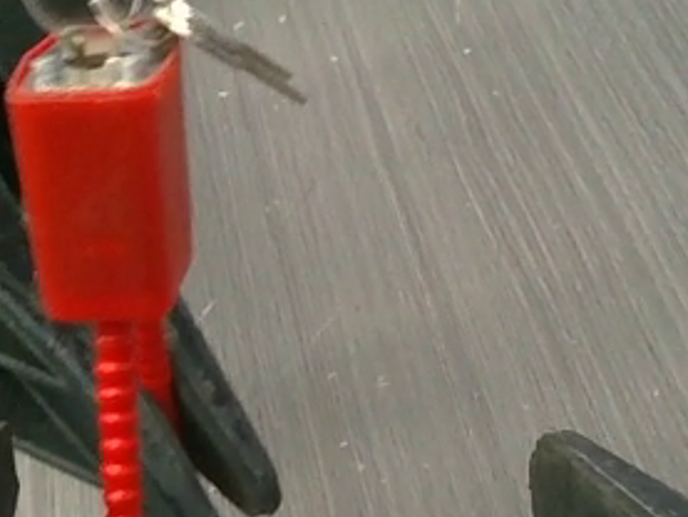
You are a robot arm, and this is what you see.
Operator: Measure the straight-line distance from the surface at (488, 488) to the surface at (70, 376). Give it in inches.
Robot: roughly 10.4 inches
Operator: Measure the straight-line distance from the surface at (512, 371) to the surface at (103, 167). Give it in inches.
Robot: roughly 13.2 inches
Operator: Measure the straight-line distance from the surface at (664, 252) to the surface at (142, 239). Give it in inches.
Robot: roughly 14.7 inches
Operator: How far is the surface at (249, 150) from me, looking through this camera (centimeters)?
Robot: roughly 52.6 centimeters
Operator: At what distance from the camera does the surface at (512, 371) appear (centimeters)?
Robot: roughly 42.4 centimeters
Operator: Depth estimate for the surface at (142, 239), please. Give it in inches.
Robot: roughly 4.5 inches
